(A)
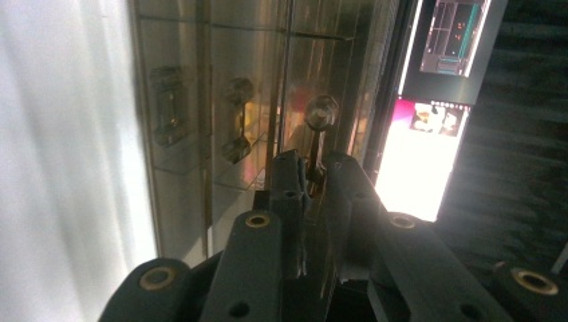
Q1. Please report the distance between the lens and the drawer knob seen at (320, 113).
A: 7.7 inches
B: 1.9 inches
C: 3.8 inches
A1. C

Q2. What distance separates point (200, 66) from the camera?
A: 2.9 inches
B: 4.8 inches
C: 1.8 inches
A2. B

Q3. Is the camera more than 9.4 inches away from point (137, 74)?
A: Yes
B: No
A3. B

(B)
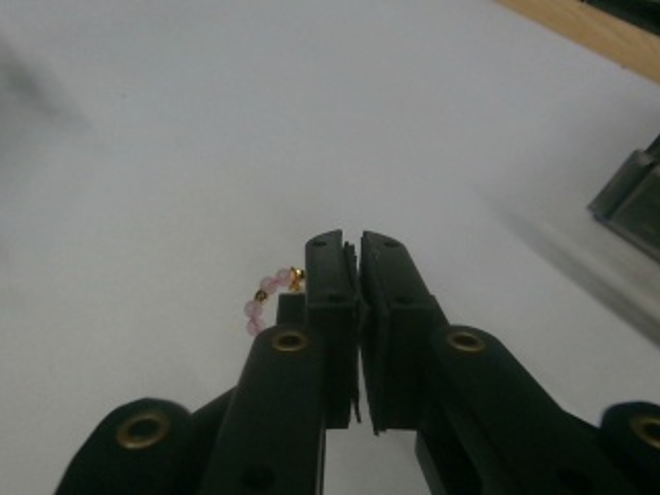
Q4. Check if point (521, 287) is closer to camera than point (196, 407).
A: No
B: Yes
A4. A

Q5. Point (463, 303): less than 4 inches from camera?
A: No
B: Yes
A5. A

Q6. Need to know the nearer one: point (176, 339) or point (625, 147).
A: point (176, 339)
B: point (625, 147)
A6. A

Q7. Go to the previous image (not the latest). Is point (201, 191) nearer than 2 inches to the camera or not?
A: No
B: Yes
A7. A

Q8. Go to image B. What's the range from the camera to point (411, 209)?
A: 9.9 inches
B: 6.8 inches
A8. A

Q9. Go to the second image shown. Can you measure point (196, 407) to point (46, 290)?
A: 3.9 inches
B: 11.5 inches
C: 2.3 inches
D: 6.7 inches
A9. A

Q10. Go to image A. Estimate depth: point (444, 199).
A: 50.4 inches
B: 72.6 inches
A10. B

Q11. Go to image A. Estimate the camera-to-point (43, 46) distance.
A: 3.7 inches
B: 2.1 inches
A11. A

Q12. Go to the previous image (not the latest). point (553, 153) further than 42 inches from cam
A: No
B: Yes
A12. B

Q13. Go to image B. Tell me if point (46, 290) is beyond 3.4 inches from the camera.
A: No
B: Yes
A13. B

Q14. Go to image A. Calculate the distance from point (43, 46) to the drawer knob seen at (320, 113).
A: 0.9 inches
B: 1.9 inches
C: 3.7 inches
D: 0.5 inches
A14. C

